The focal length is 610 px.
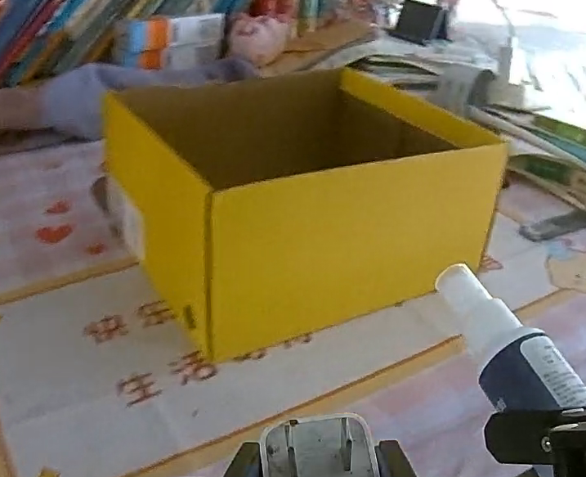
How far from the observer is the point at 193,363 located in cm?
37.3

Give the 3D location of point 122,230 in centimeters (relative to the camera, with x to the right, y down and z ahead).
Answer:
(-14.1, -0.9, 49.1)

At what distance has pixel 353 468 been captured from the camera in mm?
119

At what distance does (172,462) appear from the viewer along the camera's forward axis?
0.30m

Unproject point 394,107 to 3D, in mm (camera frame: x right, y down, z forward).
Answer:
(88, -117, 527)

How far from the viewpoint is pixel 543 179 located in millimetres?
674

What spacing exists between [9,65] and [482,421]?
2.415 feet

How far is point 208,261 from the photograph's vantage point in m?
0.34

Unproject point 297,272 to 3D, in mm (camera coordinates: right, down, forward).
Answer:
(2, 20, 373)

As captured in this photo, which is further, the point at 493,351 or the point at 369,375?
the point at 369,375

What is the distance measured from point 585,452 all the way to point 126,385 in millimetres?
282

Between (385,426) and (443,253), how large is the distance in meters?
0.15

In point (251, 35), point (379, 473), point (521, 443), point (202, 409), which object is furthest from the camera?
point (251, 35)

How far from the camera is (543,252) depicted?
535 mm

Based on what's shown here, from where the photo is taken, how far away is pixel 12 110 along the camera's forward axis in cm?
63.9

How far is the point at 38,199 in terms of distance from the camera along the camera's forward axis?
0.56 m

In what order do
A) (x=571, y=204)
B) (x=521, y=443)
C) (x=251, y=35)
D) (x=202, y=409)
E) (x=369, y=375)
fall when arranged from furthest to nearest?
(x=251, y=35), (x=571, y=204), (x=369, y=375), (x=202, y=409), (x=521, y=443)

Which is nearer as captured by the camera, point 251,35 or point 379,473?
point 379,473

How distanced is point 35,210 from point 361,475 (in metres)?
0.50

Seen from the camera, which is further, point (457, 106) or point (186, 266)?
point (457, 106)

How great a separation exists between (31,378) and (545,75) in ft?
4.10

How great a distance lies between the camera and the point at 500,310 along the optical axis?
0.22 metres

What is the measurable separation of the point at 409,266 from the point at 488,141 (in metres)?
0.11
